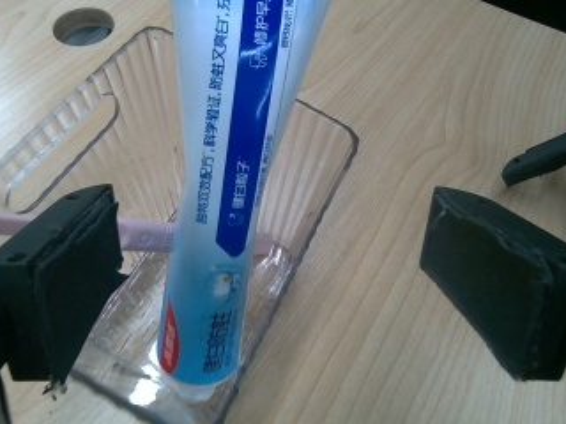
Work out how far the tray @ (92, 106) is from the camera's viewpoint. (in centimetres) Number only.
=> 13.5
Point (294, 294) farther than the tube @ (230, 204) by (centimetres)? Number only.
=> 10.0
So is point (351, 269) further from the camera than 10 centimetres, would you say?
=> Yep
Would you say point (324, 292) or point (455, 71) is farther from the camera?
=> point (455, 71)
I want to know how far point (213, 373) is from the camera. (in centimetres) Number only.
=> 14.3
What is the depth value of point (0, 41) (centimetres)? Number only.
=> 28.3
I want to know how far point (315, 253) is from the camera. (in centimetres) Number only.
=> 22.9
